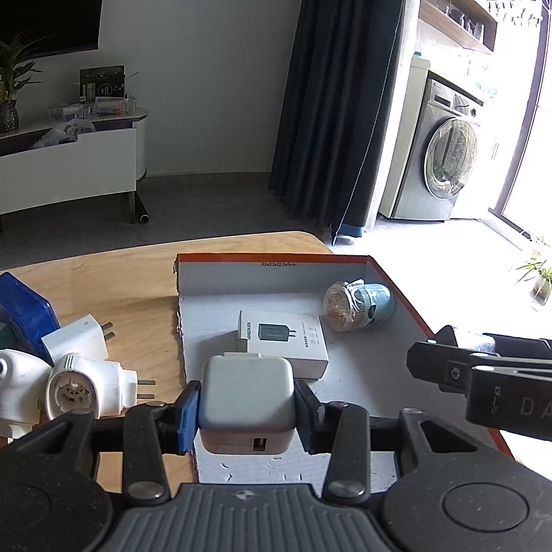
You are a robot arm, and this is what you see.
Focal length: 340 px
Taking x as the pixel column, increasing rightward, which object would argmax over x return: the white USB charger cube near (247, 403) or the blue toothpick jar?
the blue toothpick jar
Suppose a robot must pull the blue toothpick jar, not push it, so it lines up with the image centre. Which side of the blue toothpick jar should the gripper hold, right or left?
left
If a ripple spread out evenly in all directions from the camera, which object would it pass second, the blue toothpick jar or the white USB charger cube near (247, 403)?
the blue toothpick jar
